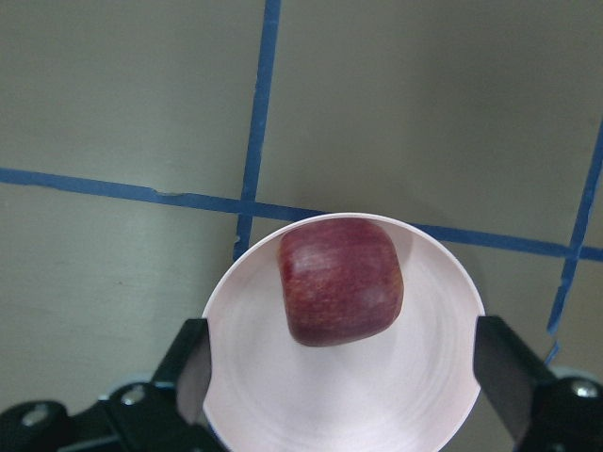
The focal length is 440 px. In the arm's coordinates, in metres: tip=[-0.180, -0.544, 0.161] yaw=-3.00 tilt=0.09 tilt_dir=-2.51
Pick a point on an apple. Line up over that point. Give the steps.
Apple: pixel (342, 282)
Where the gripper would land: (323, 277)
Error right in the picture ≈ 0.009 m
Error up in the picture ≈ -0.002 m
Picture right, in the arm's axes = (cos(yaw), sin(yaw)) = (cos(-3.00), sin(-3.00)) = (-0.990, -0.141)
Picture up, in the arm's axes = (-sin(yaw), cos(yaw)) = (0.141, -0.990)
Move = error right × picture right + error up × picture up = 0.009 × (-0.990, -0.141) + (-0.002) × (0.141, -0.990) = (-0.009, 0.001) m
Goal = tip + move = (-0.180, -0.544) + (-0.009, 0.001) = (-0.189, -0.543) m
Distance to move = √((-0.009)² + 0.001²) = 0.009 m
Lined up to begin with (within 0.02 m)? 0.009 < 0.02, so yes
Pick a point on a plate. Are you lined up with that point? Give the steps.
Plate: pixel (397, 390)
Where the gripper would land: (323, 277)
Error right in the picture ≈ 0.059 m
Error up in the picture ≈ -0.110 m
Picture right, in the arm's axes = (cos(yaw), sin(yaw)) = (cos(-3.00), sin(-3.00)) = (-0.990, -0.141)
Picture up, in the arm's axes = (-sin(yaw), cos(yaw)) = (0.141, -0.990)
Move = error right × picture right + error up × picture up = 0.059 × (-0.990, -0.141) + (-0.110) × (0.141, -0.990) = (-0.074, 0.101) m
Goal = tip + move = (-0.180, -0.544) + (-0.074, 0.101) = (-0.254, -0.443) m
Distance to move = √((-0.074)² + 0.101²) = 0.125 m
Lined up (within 0.02 m)? 0.125 ≥ 0.02, so no
